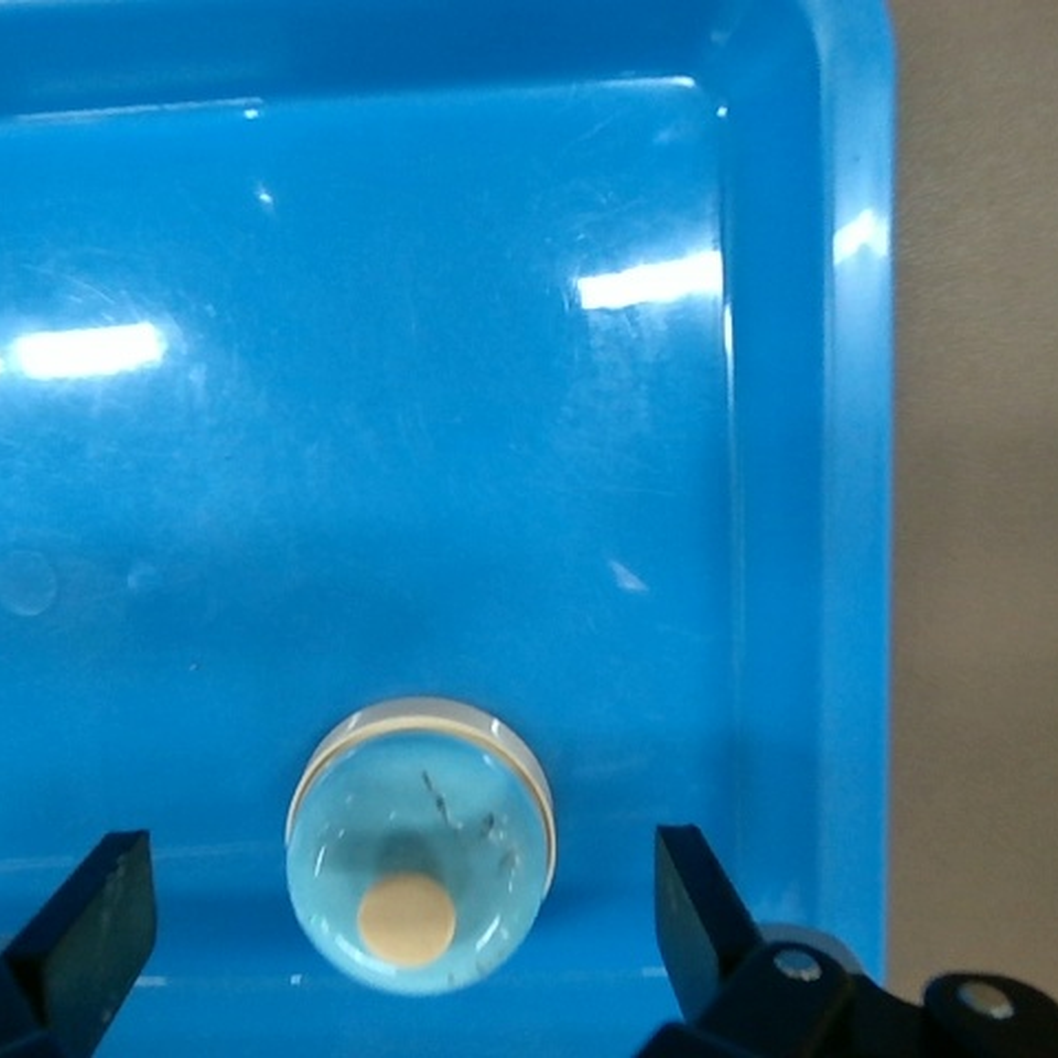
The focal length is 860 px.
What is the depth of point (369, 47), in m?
0.180
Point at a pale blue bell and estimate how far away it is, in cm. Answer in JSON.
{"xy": [419, 851], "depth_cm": 17.8}
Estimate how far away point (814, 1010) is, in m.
0.096
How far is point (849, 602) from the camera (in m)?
0.174
